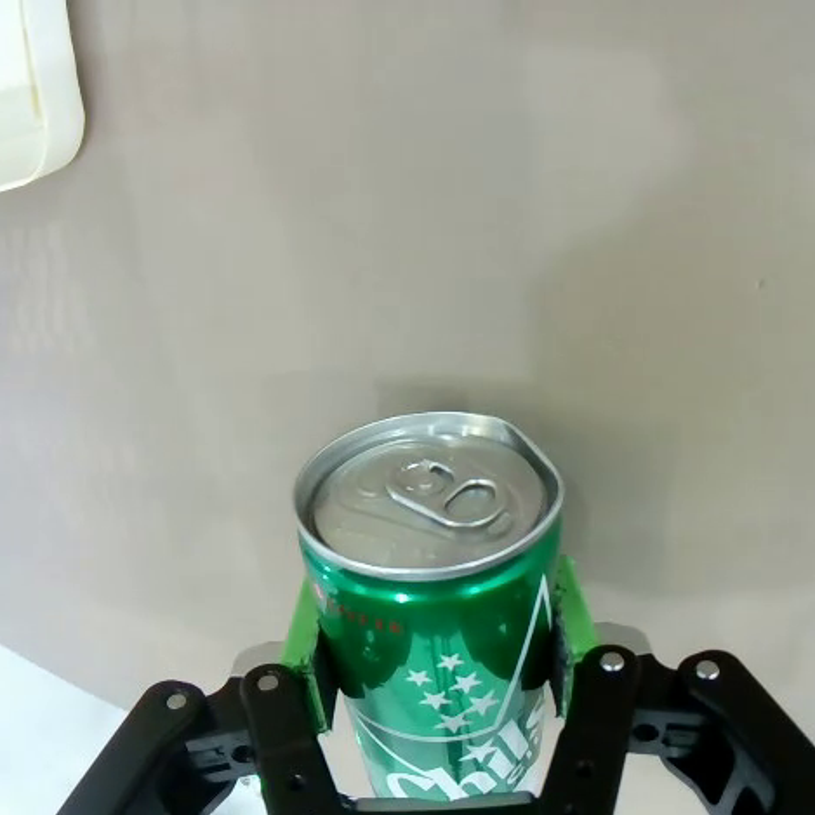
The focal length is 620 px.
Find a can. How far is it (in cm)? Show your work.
Location: (426, 511)
Endpoints: (320, 623), (547, 590)
Apparent size = sqrt((547 - 320)^2 + (623 - 590)^2) = 229 px
True size ≈ 4.5 cm
Depth = focal length * true size / apparent size = 620 * 4.5 / 229 = 12.2 cm
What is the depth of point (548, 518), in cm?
11.4
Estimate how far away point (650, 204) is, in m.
0.109
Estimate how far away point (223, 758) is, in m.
0.094
